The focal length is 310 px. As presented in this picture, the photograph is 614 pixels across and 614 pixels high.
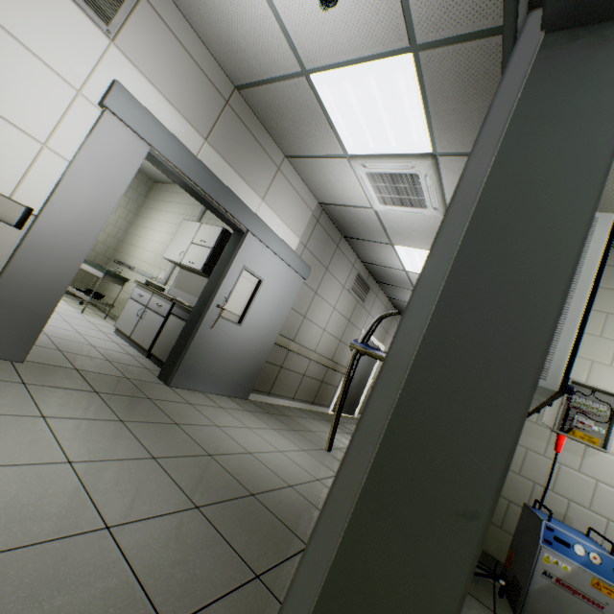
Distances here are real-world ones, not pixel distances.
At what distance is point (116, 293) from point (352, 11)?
6619mm

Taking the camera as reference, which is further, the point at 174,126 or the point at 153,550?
the point at 174,126

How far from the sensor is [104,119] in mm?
2467

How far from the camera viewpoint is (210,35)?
9.25 ft

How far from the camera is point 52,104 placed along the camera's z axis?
7.47ft

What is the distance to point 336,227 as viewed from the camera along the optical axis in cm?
552

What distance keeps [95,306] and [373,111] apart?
6970 millimetres

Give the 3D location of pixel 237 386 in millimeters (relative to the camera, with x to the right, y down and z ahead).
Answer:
(-1024, 1165, 4520)

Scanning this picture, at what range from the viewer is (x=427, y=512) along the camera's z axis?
1.96ft

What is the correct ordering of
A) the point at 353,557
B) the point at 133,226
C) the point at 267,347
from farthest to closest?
the point at 133,226
the point at 267,347
the point at 353,557

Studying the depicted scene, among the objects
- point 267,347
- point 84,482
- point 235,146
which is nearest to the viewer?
point 84,482

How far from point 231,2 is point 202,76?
76 cm

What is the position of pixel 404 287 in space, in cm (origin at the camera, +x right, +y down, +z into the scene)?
(218, -44, 687)

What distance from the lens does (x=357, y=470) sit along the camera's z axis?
678 mm

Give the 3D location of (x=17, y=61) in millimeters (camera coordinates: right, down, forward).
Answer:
(-1969, -1669, 2090)

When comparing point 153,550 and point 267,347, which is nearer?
point 153,550

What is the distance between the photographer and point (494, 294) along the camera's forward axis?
2.22 ft

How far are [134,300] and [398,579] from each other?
550cm

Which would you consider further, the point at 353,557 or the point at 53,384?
the point at 53,384

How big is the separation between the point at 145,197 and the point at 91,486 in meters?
7.62

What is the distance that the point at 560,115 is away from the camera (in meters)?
0.75

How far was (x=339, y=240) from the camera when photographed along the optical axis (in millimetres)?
5707

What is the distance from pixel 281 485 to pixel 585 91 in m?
2.74
